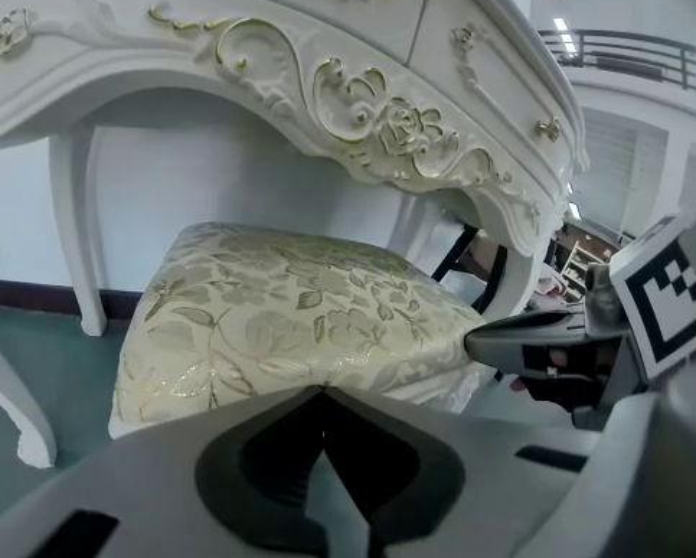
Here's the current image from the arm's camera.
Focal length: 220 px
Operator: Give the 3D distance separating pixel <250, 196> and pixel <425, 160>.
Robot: approx. 0.462 m
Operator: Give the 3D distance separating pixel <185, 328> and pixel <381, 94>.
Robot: approx. 0.191 m
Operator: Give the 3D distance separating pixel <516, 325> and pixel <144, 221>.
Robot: approx. 0.692 m
